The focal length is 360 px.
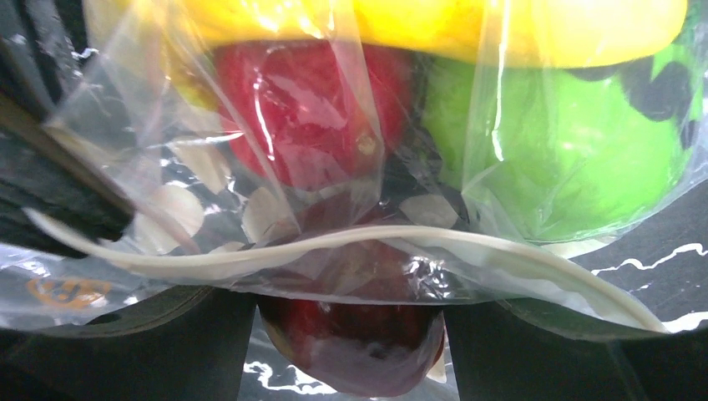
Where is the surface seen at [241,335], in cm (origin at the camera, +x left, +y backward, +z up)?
(3.7, -11.9, -4.3)

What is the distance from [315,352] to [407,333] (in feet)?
0.10

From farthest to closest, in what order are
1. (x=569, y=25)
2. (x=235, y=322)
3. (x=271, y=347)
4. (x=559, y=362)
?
1. (x=271, y=347)
2. (x=235, y=322)
3. (x=569, y=25)
4. (x=559, y=362)

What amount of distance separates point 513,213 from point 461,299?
3.4 cm

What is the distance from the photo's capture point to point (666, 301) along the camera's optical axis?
16.9cm

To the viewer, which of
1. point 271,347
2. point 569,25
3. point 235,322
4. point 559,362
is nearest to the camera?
point 559,362

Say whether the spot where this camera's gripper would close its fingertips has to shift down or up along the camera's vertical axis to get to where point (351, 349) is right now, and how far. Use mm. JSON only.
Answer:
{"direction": "down", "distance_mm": 29}

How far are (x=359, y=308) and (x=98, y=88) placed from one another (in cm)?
19.5

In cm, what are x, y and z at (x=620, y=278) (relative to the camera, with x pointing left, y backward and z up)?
(-12.6, -17.0, -3.5)

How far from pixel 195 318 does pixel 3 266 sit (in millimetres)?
248

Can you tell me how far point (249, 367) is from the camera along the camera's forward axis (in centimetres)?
23.6

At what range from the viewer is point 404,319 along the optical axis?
120mm

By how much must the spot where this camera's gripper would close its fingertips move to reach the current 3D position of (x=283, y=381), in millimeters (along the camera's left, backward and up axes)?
(44, -84, -96)

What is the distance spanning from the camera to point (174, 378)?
76 mm

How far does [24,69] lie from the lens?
0.689 ft

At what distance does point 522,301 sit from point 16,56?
0.945 feet

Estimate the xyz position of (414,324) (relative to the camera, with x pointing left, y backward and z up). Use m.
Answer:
(-0.020, -0.122, -0.041)

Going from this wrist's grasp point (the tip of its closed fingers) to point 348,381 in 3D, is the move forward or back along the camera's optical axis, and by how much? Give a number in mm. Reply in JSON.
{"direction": "back", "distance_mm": 24}

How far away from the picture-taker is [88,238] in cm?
6.6

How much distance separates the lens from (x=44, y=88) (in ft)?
0.69

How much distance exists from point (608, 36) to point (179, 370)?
0.428 feet

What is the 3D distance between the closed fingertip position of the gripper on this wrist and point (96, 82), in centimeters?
17.4

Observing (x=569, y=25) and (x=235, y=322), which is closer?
(x=569, y=25)

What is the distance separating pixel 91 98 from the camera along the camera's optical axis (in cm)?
20.2

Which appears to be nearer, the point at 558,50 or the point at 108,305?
the point at 558,50

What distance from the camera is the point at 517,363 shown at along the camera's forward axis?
0.251ft

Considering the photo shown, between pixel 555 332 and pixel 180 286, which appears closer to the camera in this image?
pixel 555 332
